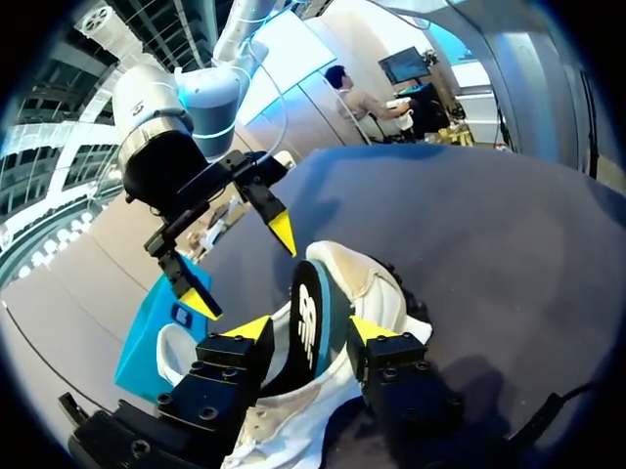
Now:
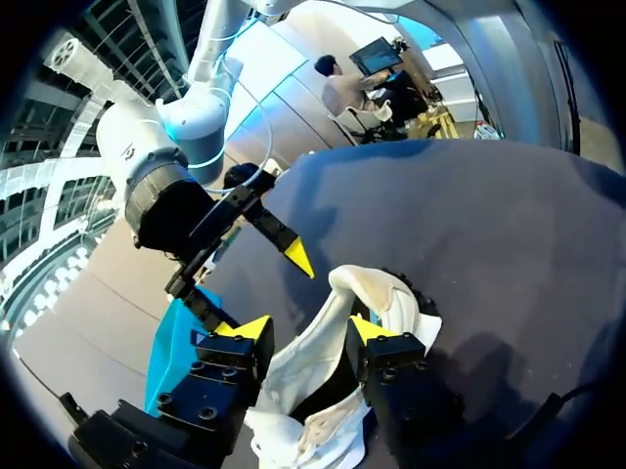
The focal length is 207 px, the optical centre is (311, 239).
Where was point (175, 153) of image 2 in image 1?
[181, 115]
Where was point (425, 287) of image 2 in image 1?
[419, 290]
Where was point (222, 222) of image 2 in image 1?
[212, 184]
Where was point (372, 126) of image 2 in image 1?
[391, 133]
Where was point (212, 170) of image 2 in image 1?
[219, 143]
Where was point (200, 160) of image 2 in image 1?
[208, 131]
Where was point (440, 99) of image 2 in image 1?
[463, 117]
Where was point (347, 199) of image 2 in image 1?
[352, 194]
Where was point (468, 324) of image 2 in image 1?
[459, 338]
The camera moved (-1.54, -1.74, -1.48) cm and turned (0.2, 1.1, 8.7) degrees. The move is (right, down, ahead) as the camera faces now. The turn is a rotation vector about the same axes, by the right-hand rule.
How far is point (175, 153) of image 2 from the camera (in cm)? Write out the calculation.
In image 1: (181, 115)
Lens distortion: too large to triangulate
Depth by eye ≈ 18.0 cm
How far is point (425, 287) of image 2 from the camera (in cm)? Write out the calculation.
In image 1: (419, 290)
Lens distortion: too large to triangulate
Depth by eye ≈ 20.7 cm
